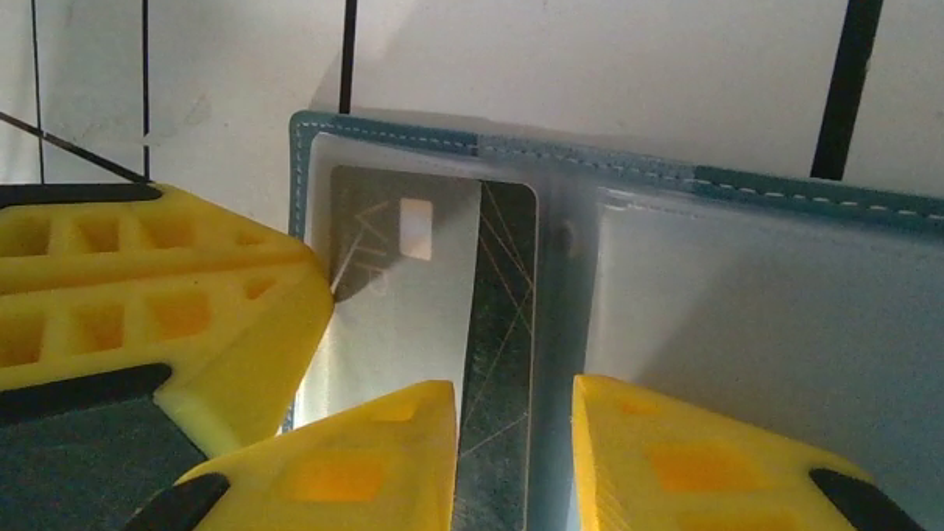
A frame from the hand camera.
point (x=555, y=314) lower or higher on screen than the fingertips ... Higher.
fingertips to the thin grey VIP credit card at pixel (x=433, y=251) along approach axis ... 3.1 centimetres.
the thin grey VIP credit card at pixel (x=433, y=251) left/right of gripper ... Left.
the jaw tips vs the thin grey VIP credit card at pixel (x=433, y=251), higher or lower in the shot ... Lower.
